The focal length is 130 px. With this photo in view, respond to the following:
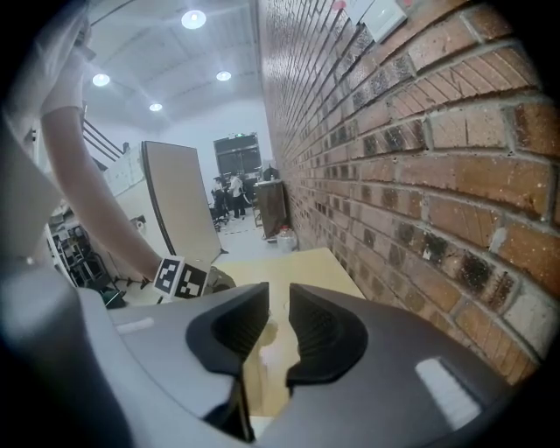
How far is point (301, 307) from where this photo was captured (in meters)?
0.097

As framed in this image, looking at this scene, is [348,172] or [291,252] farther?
[291,252]

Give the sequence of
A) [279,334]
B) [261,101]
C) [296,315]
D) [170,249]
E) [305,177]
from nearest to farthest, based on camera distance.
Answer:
1. [296,315]
2. [279,334]
3. [305,177]
4. [170,249]
5. [261,101]

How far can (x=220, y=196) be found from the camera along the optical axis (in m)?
4.017

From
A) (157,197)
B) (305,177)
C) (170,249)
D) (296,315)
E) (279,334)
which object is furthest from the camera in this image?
(170,249)

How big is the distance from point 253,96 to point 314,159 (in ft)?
18.828

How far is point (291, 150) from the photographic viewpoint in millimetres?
1180

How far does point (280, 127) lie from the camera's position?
156.1 centimetres

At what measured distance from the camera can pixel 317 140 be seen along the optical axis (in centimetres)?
55.4

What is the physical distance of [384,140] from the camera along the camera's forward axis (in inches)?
8.12

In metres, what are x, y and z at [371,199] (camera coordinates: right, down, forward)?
(0.233, -0.050, 0.296)

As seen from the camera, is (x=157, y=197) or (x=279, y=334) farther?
(x=157, y=197)

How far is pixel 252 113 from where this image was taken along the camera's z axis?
168.29 inches

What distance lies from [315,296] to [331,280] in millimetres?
436

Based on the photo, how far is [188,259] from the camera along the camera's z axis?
17.6 cm

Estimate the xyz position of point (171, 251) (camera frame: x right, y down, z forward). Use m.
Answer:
(-1.279, 0.388, 1.276)

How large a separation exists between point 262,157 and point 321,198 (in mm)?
4942

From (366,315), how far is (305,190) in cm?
92.9

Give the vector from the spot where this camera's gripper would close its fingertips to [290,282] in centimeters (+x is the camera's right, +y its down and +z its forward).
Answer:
(5.0, 19.2, 37.3)

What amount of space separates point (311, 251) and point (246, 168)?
16.698ft

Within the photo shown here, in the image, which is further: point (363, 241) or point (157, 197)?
point (157, 197)

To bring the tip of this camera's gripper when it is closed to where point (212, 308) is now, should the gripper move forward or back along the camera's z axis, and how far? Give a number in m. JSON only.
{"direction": "back", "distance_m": 0.049}

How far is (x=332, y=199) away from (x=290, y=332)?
1.602 ft

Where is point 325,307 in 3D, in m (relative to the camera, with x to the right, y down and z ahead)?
(0.030, 0.059, 0.075)

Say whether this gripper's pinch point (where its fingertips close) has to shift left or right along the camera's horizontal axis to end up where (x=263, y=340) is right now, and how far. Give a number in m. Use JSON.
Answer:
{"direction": "left", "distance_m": 0.035}

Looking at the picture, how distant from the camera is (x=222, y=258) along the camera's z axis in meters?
2.085

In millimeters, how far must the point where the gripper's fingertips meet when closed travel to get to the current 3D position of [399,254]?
286
